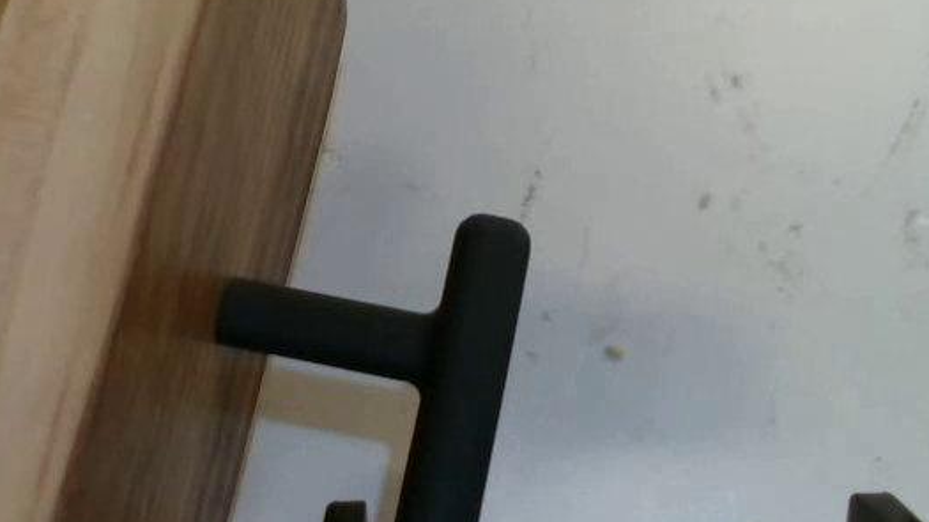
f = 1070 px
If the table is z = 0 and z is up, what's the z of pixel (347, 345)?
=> 3.4 inches
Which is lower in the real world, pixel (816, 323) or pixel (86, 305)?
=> pixel (816, 323)
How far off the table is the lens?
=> 10.1 inches
